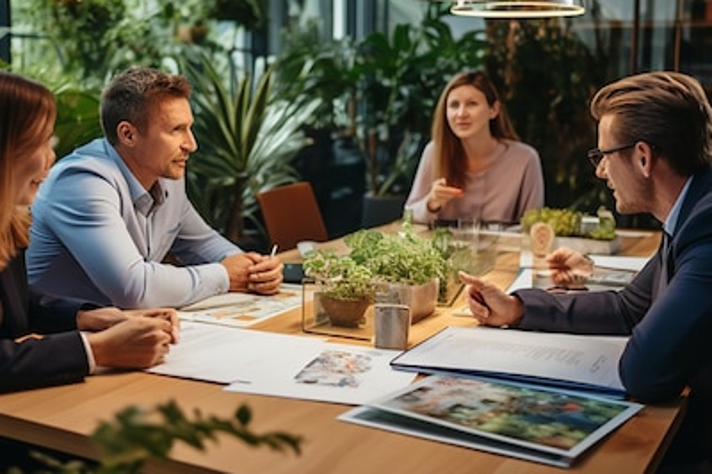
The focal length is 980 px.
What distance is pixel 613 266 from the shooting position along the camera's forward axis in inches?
126

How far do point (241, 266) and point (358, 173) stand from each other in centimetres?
490

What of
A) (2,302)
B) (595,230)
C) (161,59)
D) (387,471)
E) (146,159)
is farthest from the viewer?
(161,59)

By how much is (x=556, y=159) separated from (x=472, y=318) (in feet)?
19.1

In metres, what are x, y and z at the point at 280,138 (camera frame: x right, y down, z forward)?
(-0.49, -0.63, 6.23)

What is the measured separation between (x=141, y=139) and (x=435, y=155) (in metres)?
1.92

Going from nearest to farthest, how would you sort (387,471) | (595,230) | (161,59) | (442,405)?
(387,471), (442,405), (595,230), (161,59)

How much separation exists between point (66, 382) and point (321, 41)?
24.6ft

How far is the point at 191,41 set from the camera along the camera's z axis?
7.06m

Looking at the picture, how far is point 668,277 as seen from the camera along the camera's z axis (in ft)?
6.83

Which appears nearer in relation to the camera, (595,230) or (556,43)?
(595,230)

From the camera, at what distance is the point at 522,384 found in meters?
1.82

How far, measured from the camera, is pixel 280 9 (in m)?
9.35

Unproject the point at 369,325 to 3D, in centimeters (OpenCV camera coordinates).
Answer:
(3, 20, 225)

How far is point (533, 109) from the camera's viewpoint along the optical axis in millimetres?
7847

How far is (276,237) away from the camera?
3.89 metres

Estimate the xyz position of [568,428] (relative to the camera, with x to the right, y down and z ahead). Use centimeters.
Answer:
(34, 30, 158)

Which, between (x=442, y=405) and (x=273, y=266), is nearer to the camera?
(x=442, y=405)

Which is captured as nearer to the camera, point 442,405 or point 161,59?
point 442,405

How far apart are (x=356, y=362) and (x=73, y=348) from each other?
0.55 metres

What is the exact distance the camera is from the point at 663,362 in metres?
1.73

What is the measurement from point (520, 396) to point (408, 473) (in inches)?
15.8

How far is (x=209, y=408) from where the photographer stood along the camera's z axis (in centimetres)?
166
